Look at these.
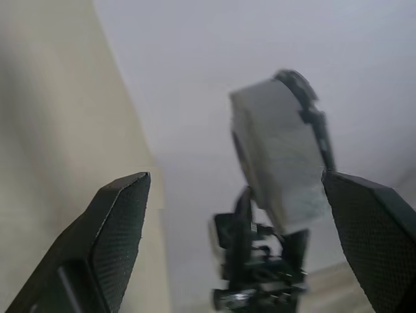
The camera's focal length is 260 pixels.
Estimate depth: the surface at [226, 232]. 20.8 cm
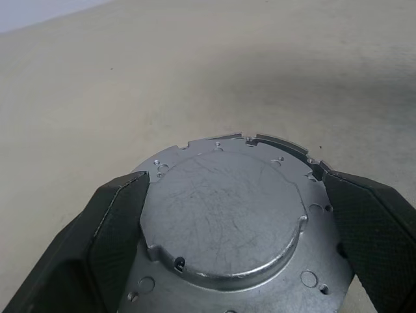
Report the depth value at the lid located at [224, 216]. 8.7 cm
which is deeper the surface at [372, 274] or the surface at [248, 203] the surface at [248, 203]
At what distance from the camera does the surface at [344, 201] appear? 8.1 cm
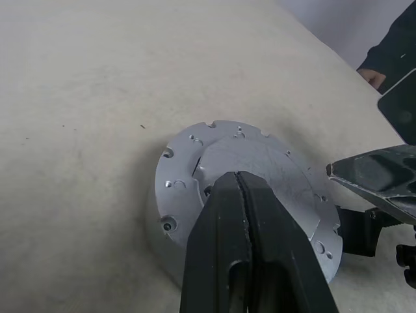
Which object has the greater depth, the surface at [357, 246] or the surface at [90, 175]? the surface at [357, 246]
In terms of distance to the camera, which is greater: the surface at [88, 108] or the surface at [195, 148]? the surface at [88, 108]
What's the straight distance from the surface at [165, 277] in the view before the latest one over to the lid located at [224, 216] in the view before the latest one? 2.7 cm
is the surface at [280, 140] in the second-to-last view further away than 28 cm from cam no
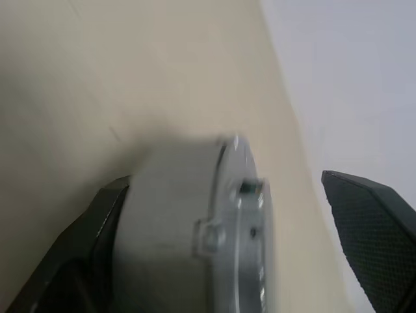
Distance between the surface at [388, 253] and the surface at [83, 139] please 9.9 cm
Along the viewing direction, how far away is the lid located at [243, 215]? 6.8 cm
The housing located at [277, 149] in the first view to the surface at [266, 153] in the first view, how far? 0.5 cm
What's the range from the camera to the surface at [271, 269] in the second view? 7.4 cm
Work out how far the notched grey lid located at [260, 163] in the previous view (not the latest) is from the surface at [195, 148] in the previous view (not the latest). 3.5 cm
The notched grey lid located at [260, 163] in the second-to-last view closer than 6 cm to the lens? no
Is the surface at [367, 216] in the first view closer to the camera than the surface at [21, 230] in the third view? yes
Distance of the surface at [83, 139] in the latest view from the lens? 9.1 cm
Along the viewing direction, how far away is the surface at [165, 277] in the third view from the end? 7.8 cm
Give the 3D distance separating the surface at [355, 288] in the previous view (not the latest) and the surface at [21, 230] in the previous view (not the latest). 17.4 cm
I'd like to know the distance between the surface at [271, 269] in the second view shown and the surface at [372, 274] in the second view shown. 2.6 cm
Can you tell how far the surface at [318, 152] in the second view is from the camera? 16.2 cm
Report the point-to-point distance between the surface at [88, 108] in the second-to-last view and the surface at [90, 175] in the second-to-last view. 4.7 cm
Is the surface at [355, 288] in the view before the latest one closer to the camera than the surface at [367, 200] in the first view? no
